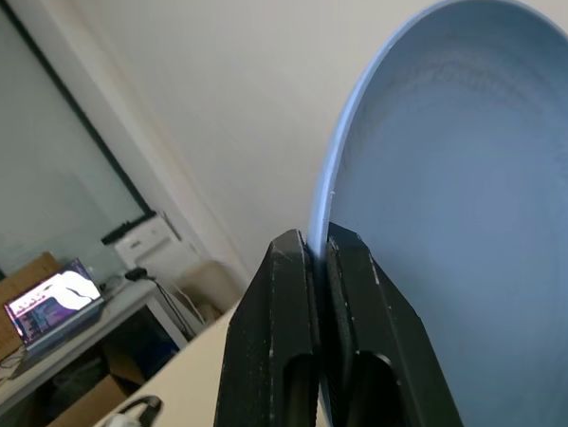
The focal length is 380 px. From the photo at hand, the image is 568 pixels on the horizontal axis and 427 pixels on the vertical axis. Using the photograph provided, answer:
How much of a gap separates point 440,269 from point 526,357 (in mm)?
60

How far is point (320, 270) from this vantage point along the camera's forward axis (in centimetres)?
8.1

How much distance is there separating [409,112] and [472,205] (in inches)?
1.84

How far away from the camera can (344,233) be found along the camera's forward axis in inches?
3.26

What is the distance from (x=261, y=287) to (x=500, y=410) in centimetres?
12.3

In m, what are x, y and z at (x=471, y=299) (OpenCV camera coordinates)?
(0.070, 0.032, 0.141)

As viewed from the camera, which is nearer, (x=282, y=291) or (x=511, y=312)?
(x=282, y=291)

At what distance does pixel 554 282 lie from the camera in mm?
165

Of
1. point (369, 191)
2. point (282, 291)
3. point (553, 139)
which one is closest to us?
point (282, 291)

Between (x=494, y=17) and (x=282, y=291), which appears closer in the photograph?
(x=282, y=291)

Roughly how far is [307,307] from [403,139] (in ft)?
0.280

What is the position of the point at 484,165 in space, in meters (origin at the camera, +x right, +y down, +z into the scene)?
(0.081, -0.019, 0.154)

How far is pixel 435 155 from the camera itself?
0.459ft

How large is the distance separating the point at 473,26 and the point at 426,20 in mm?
32

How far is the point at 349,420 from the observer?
0.067 m

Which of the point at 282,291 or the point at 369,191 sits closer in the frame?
the point at 282,291

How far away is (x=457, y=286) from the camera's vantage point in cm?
13.7

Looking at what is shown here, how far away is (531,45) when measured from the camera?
0.504ft

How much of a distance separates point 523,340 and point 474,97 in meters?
0.100

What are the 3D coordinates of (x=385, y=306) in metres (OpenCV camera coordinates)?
(0.018, 0.017, 0.067)

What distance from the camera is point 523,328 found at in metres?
0.154

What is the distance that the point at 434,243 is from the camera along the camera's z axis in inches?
5.26

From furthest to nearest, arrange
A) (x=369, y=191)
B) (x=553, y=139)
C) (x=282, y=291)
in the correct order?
(x=553, y=139) > (x=369, y=191) > (x=282, y=291)
